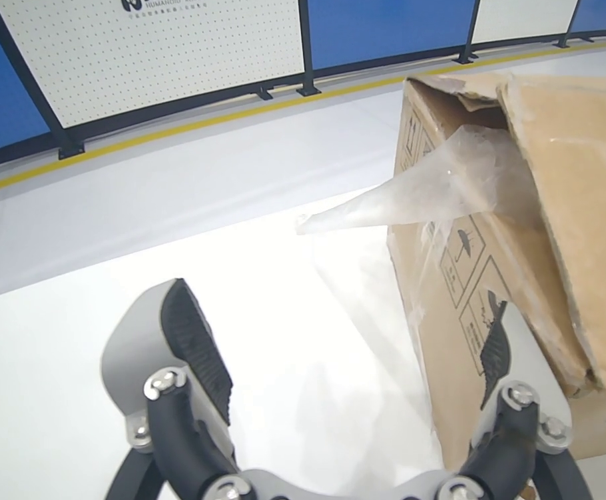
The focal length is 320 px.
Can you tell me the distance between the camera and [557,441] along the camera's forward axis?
0.065 m

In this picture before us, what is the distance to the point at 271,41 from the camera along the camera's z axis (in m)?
2.111

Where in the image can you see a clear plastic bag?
(418,192)

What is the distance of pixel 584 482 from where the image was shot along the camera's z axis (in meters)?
0.059

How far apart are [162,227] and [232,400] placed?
1333 mm

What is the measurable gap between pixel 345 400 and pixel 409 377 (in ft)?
0.183

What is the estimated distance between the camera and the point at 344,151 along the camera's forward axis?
69.46 inches

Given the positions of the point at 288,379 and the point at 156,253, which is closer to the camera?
the point at 288,379

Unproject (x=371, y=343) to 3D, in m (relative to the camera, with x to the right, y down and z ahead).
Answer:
(0.059, 0.081, 0.267)

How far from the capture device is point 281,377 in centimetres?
25.6

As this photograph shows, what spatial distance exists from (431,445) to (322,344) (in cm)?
11.7

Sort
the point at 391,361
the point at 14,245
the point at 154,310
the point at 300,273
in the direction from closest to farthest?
the point at 154,310, the point at 391,361, the point at 300,273, the point at 14,245

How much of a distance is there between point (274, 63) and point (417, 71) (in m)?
1.015

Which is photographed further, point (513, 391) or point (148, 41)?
point (148, 41)

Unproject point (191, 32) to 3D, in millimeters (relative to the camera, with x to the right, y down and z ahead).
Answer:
(-612, -1192, 1923)

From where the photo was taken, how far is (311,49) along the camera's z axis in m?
2.210

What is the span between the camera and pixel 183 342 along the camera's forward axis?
97 mm

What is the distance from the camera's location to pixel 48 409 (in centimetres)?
25.7
